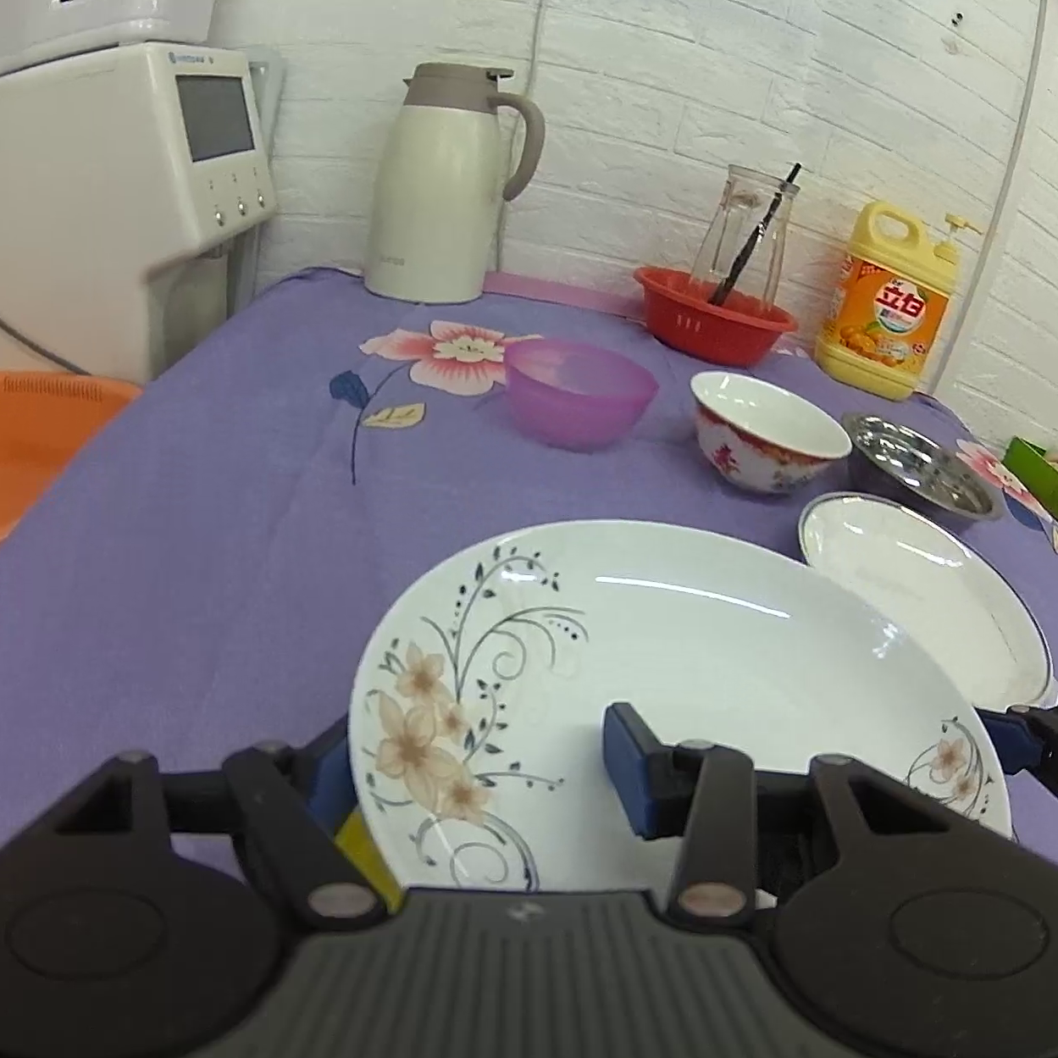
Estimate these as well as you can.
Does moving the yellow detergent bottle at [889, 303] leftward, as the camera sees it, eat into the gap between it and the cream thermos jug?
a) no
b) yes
b

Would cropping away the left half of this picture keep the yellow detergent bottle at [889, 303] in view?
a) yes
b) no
a

